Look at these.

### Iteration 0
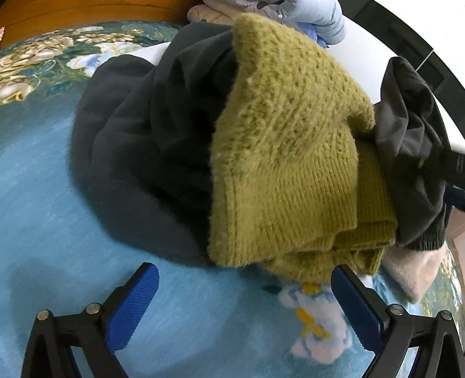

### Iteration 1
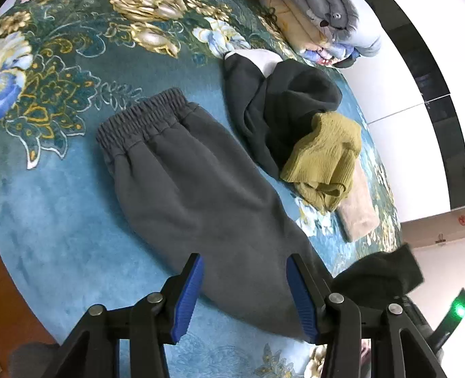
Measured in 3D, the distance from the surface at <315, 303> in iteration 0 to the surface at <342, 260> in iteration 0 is 2.0 inches.
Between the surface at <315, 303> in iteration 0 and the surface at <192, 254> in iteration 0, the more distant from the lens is the surface at <315, 303> in iteration 0.
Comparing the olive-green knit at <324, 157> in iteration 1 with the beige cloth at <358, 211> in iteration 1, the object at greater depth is the beige cloth.
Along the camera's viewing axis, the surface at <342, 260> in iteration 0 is 5.4 inches out.
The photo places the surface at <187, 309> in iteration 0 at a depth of 4.5 inches.
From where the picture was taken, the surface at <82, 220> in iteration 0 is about 4.6 inches away.
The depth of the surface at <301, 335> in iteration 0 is 5.0 inches.
